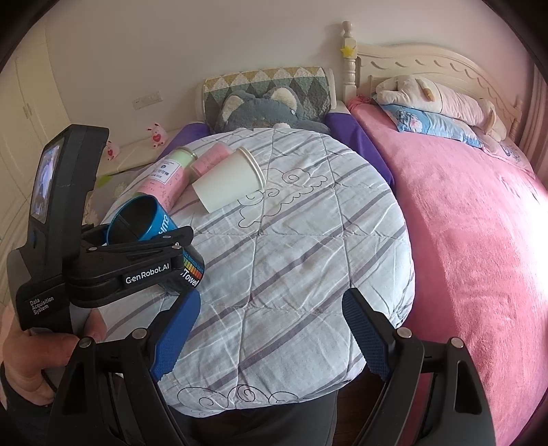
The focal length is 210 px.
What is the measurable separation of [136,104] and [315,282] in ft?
5.42

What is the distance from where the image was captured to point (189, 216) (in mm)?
314

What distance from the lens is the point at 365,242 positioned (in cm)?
24.3

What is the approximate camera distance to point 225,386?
16.3 centimetres

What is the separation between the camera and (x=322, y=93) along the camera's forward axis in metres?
0.87

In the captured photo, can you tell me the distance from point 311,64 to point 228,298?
126.8 cm

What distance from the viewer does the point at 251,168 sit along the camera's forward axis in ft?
0.92

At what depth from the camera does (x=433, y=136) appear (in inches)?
27.85

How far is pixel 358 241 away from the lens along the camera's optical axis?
0.804 feet

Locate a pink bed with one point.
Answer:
[479, 222]

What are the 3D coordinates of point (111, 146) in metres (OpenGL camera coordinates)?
(-1.233, 0.691, -1.196)

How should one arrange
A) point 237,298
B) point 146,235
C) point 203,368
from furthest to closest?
point 237,298 → point 203,368 → point 146,235

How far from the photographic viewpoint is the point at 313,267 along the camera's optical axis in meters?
0.23

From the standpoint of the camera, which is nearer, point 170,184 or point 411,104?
point 170,184

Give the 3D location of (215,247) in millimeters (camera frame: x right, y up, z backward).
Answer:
(-70, -17, -269)

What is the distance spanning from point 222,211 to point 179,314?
0.24 meters

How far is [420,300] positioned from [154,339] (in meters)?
0.56

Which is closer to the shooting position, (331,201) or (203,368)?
(203,368)
